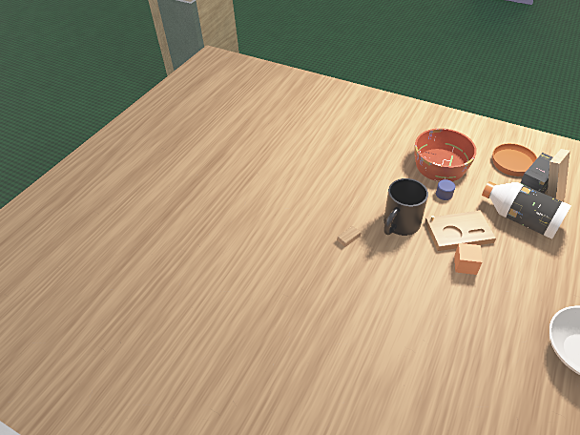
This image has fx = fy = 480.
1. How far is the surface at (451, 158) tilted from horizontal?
1°
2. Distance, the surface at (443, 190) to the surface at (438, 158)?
11.7 cm
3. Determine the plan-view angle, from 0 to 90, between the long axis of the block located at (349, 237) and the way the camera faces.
52°
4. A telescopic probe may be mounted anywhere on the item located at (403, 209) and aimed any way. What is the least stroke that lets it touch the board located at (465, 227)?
0.7 cm
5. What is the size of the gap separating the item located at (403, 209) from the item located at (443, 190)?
6.2 cm
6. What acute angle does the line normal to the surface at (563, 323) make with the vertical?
44°
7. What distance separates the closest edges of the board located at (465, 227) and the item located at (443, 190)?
4.5 cm
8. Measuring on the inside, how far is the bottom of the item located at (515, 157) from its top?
1.3 cm
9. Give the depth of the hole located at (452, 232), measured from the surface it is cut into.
0.5 cm
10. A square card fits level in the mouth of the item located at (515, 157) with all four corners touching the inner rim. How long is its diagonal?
8.5 cm
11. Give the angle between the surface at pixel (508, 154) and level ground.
2°
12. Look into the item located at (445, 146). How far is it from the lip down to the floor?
4.6 cm
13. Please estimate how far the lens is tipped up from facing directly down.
42°
